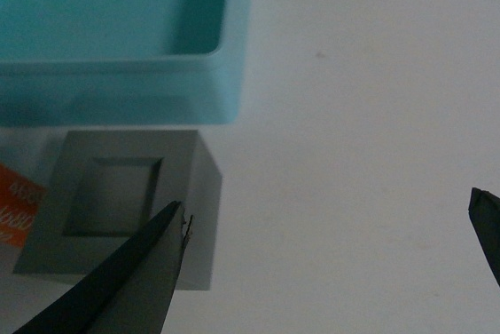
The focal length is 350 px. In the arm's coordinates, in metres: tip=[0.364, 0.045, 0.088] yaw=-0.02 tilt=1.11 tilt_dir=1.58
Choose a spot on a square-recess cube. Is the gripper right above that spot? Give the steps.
Square-recess cube: pixel (183, 174)
Spot straight below the gripper: (309, 296)
Error right in the picture ≈ -0.076 m
Error up in the picture ≈ 0.057 m
Picture right, in the arm's axes = (cos(yaw), sin(yaw)) = (cos(-0.02), sin(-0.02)) = (1.000, -0.020)
Picture up, in the arm's axes = (-sin(yaw), cos(yaw)) = (0.020, 1.000)
Move = error right × picture right + error up × picture up = -0.076 × (1.000, -0.020) + 0.057 × (0.020, 1.000) = (-0.075, 0.059) m
New position = tip + move = (0.364, 0.045) + (-0.075, 0.059) = (0.289, 0.104) m
Length of the move = √((-0.075)² + 0.059²) = 0.095 m
Lined up (within 0.02 m)? 0.095 ≥ 0.02, so no
